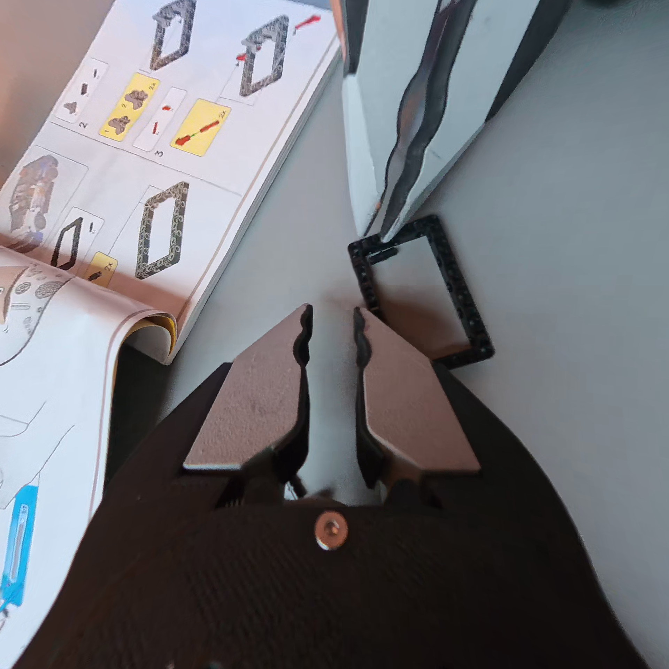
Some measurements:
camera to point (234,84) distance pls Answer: roughly 8.0 inches
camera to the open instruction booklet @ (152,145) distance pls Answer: roughly 8.0 inches
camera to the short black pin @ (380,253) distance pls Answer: roughly 6.7 inches
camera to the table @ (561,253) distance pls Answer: roughly 6.3 inches
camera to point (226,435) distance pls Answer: roughly 2.8 inches
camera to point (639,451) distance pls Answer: roughly 5.5 inches
